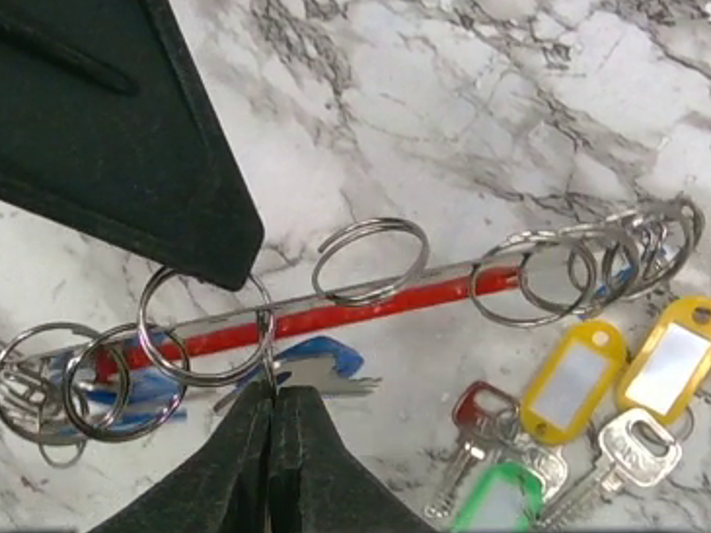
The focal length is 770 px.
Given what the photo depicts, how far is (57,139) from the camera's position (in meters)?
0.12

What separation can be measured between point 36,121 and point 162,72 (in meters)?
0.02

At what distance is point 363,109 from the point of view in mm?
329

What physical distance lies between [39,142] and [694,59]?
0.857 ft

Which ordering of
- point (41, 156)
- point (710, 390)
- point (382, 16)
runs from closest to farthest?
point (41, 156) → point (710, 390) → point (382, 16)

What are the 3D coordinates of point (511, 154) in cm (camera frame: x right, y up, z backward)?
(6.0, 4.4, -30.6)

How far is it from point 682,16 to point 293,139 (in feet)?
0.53

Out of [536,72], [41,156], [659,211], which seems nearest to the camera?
[41,156]

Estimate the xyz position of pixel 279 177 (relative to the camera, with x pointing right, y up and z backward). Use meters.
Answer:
(-0.033, 0.038, -0.330)

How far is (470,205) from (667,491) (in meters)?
0.12

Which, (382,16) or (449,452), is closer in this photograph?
(449,452)

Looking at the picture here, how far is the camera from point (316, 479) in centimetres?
9.4

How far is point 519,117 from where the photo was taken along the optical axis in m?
0.31

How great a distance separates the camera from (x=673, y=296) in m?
0.28

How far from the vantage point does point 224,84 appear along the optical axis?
351mm

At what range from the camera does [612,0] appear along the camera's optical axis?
314 mm

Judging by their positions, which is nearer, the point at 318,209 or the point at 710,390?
the point at 710,390

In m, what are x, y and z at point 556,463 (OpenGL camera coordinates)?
(0.069, -0.069, -0.267)

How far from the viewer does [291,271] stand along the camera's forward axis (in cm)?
31.6

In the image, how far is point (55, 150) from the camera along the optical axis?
0.12 meters

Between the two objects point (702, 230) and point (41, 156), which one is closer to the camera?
point (41, 156)

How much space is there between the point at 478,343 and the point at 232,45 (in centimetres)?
17.9
